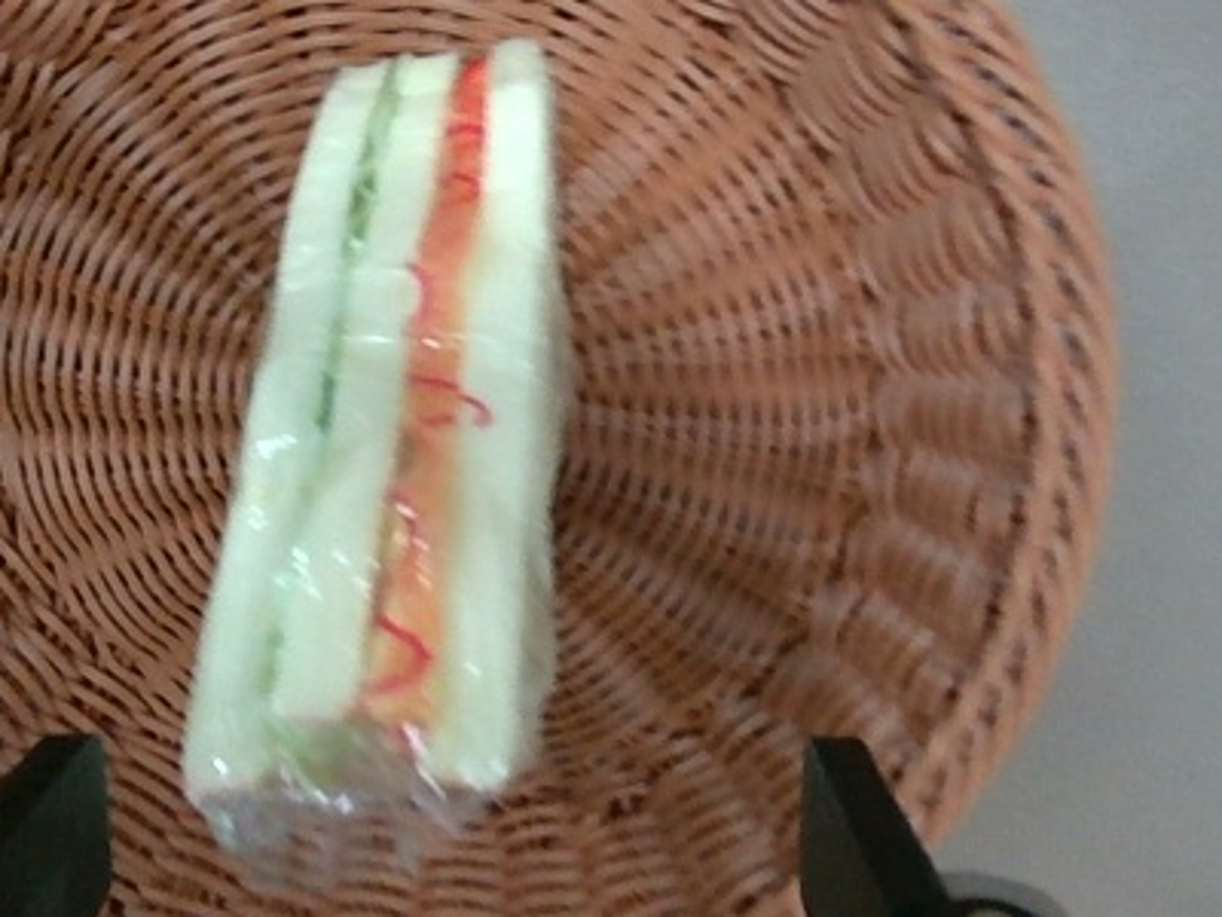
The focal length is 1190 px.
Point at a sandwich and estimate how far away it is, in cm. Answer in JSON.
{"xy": [389, 453], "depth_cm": 19.6}
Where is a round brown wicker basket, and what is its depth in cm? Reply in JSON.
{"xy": [908, 87], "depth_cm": 23.0}
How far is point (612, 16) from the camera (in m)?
0.264
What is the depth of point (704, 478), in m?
0.282
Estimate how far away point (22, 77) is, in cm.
26.8
